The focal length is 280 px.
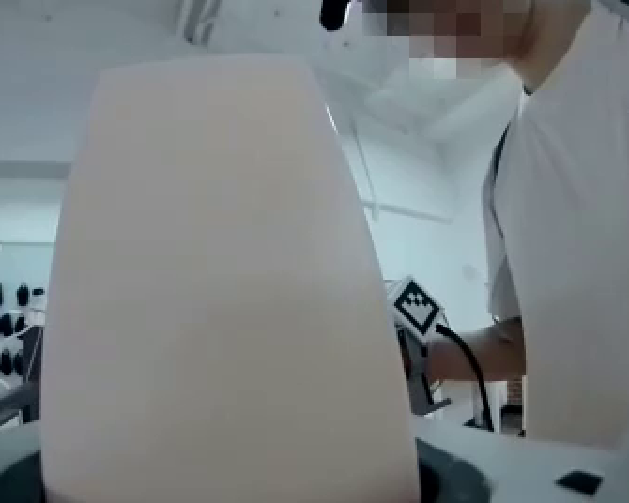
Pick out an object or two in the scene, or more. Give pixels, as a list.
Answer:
- folder (226,353)

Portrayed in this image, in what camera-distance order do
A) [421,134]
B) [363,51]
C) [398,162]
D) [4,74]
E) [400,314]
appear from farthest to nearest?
[421,134]
[398,162]
[363,51]
[4,74]
[400,314]

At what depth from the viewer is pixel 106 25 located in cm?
142.6

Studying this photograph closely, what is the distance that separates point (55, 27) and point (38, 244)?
2238mm

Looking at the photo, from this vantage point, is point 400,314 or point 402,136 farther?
point 402,136

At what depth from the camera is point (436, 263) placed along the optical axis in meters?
2.914

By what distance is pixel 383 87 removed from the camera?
2.649m

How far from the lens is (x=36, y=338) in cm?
84.8

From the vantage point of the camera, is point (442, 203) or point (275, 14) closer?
point (275, 14)

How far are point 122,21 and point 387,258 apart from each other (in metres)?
2.841

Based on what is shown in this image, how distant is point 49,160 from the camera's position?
1041 mm

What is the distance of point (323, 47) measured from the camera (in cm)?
216.7

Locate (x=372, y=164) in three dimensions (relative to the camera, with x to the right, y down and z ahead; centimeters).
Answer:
(54.2, -78.7, 259.0)

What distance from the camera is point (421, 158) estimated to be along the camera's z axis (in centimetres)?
321.1

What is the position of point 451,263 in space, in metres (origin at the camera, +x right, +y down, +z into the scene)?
(1.497, 0.122, 3.091)

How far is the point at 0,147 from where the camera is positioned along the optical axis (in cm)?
87.7

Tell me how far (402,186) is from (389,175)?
18.9 centimetres

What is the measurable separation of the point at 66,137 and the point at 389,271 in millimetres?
2468
